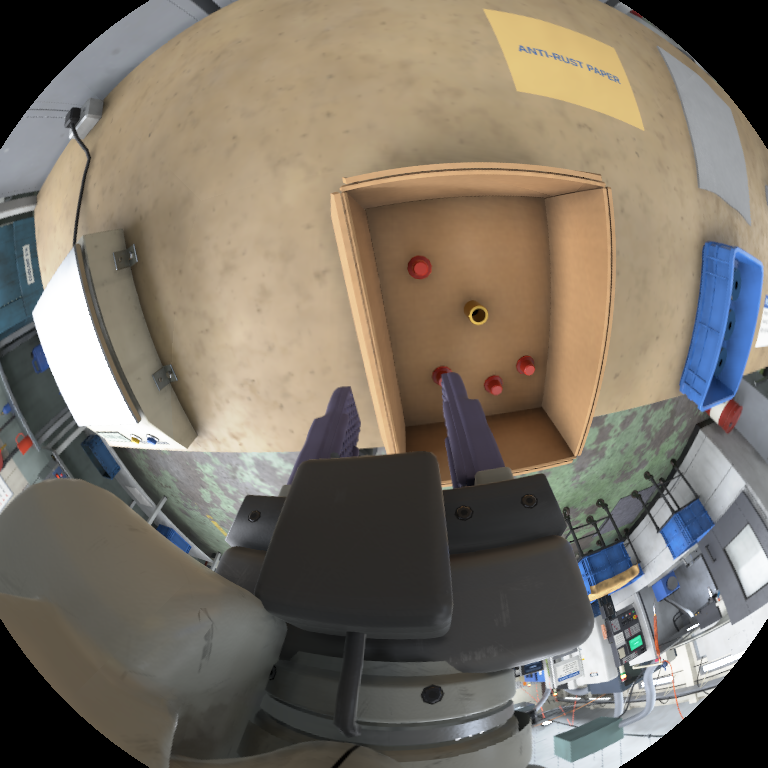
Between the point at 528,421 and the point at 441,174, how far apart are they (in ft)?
0.915

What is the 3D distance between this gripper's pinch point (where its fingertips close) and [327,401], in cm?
18.9

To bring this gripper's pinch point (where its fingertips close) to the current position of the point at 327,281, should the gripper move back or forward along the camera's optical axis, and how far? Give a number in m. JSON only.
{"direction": "forward", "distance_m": 0.100}

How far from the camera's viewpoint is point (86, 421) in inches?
11.03

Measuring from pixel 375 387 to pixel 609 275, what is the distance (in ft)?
0.666

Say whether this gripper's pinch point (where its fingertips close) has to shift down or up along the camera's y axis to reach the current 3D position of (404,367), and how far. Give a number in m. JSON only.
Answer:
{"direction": "up", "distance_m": 0.027}

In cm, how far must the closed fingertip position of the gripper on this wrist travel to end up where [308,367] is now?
18.0

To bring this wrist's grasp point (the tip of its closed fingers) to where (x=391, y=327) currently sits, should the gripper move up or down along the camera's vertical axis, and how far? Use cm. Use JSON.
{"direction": "up", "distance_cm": 6.8}

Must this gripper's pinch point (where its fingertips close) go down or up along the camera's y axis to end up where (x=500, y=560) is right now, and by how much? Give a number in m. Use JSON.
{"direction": "down", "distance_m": 0.029}

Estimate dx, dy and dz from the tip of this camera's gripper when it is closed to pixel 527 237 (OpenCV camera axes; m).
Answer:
(0.135, -0.156, 0.059)

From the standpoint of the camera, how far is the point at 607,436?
55.06 inches

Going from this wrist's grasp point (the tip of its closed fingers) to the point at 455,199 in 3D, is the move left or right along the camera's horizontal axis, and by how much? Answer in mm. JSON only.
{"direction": "right", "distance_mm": 58}

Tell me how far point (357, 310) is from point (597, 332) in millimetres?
195

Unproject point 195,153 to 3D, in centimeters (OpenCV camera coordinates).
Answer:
(-21.8, -26.7, 17.6)

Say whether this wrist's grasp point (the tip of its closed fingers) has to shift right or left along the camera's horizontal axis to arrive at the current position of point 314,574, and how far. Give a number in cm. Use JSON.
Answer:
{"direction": "left", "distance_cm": 1.9}

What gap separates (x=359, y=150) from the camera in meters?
0.190

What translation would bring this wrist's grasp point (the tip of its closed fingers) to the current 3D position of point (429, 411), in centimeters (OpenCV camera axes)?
(4.6, 2.4, 16.6)

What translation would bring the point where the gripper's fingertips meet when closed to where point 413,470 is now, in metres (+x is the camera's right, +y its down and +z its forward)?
(-0.003, 0.007, -0.108)

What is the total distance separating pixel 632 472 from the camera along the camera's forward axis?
159.6cm

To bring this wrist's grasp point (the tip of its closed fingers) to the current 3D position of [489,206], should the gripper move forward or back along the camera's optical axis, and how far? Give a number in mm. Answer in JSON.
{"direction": "forward", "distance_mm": 49}
